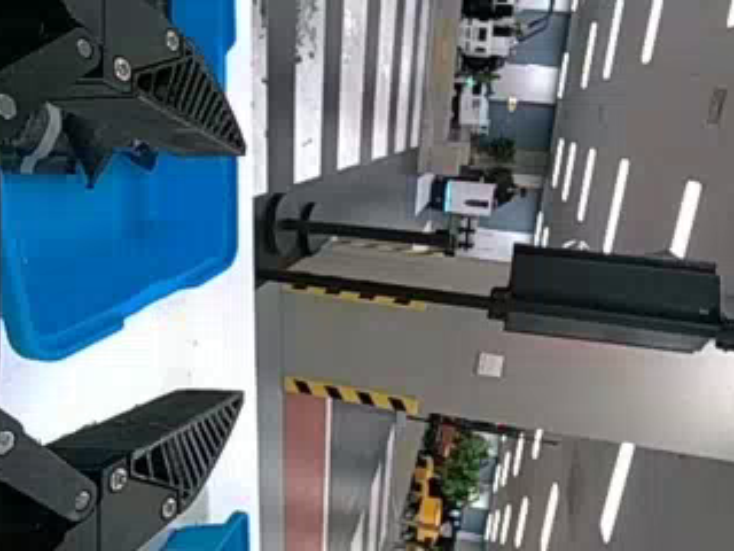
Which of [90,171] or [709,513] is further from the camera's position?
[709,513]

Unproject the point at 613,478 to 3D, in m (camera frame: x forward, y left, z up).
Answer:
(4.682, -2.441, -2.017)

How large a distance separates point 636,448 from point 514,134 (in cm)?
897.9

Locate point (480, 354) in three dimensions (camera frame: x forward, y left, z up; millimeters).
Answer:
(2587, -604, -419)

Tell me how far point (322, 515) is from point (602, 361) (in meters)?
2.89

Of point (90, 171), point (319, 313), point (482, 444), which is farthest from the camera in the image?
point (482, 444)

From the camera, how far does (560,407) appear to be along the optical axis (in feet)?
8.38

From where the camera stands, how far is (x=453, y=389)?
2.68 m

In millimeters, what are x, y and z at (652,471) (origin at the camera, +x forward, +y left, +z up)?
(3838, -2337, -1612)

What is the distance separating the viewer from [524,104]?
11.55 meters

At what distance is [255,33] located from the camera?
6.932 ft

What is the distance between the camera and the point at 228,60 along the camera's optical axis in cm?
58.3

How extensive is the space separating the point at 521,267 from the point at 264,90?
140.2 centimetres

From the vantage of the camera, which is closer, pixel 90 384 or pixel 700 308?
pixel 90 384

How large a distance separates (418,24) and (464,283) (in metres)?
3.75

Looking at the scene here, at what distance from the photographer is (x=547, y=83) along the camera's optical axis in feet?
37.10

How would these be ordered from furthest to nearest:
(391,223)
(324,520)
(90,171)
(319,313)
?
(391,223)
(324,520)
(319,313)
(90,171)

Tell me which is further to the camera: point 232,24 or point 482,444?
point 482,444

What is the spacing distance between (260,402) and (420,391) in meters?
0.86

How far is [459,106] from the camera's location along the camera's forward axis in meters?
8.96

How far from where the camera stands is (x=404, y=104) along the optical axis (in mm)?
5196

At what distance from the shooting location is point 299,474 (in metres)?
3.48

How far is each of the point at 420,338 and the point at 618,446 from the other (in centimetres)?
342.1
